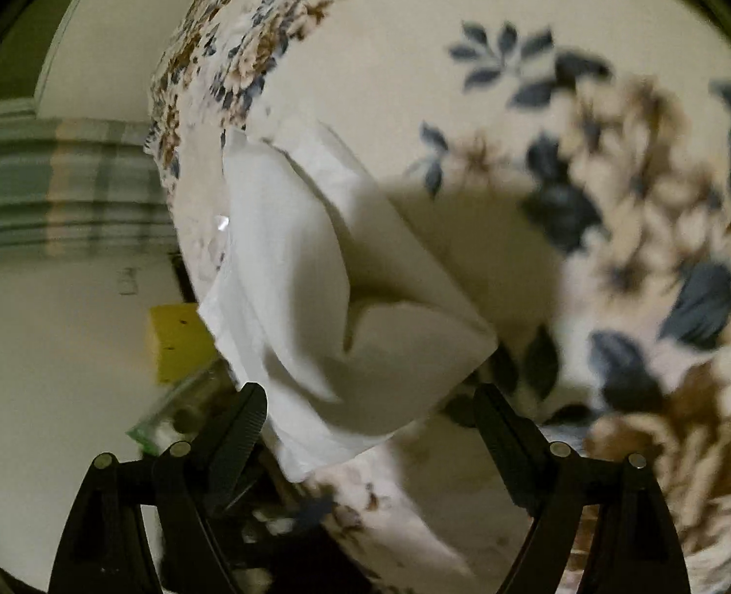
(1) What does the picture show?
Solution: A black two-fingered gripper is over a crumpled white cloth on floral fabric, with a wall, a striped curtain-like fabric and a yellow object off to the side.
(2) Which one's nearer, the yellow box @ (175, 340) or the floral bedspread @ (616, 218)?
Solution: The floral bedspread.
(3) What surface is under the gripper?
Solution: It is a cream fabric with a floral print, which looks like bedding.
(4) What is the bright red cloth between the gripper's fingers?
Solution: The cloth there is white, not red.
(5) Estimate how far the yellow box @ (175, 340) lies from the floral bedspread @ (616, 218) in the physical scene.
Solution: 1183 millimeters.
